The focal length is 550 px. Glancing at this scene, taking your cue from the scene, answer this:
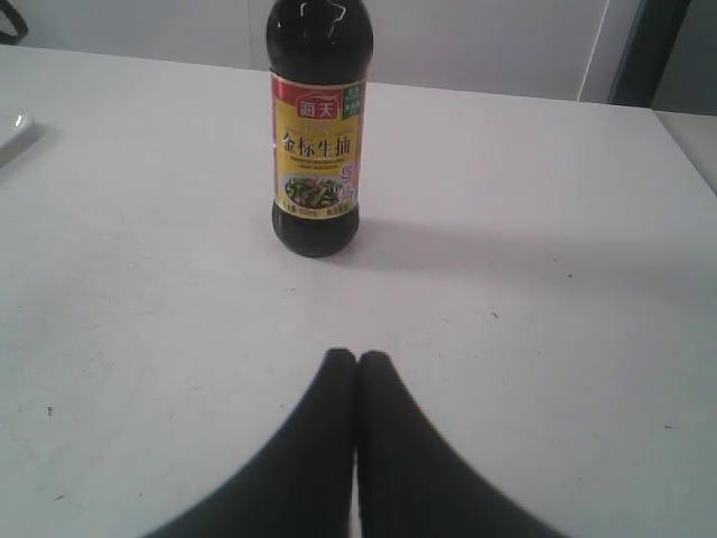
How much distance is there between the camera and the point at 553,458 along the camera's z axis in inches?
11.20

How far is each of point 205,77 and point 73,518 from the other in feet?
1.806

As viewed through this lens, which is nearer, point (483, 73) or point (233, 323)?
point (233, 323)

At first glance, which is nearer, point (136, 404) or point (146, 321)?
point (136, 404)

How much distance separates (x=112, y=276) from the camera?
38.0 cm

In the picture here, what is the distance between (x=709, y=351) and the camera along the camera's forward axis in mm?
352

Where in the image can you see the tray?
(10, 130)

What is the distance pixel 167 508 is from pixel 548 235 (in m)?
0.331

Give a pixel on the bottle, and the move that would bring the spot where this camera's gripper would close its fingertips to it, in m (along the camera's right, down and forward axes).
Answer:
(318,135), offset (-0.023, -0.100, 0.220)

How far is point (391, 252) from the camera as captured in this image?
41.6cm

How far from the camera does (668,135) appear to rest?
609 mm

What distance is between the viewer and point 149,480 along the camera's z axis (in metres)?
0.264

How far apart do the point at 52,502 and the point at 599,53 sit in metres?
1.074

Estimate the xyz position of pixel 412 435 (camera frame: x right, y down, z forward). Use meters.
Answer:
(0.008, 0.028, 0.083)

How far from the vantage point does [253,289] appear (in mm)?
376

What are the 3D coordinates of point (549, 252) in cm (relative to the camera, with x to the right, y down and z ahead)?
(14.8, 0.6, 42.6)

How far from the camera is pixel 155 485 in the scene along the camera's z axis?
0.263 metres

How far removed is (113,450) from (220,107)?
42.6 cm
